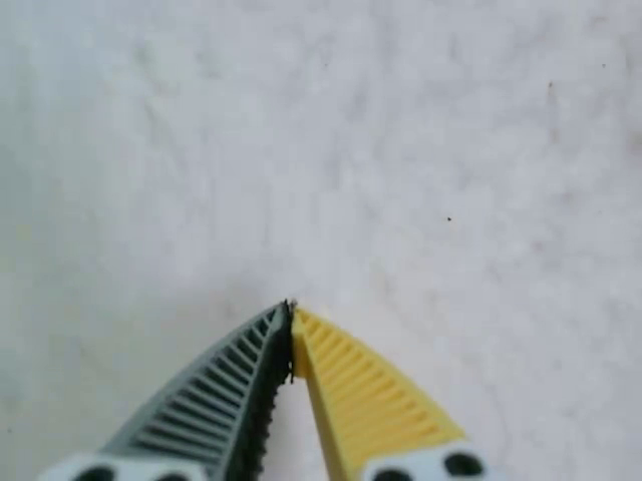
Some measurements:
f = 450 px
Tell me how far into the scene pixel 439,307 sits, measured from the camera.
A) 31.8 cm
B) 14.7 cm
B
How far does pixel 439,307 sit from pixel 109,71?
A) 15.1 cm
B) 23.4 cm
A
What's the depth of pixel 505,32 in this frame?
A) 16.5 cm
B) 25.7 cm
A
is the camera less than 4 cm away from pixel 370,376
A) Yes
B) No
B
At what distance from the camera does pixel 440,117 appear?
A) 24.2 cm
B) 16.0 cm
B
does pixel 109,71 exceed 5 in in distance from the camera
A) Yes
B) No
A
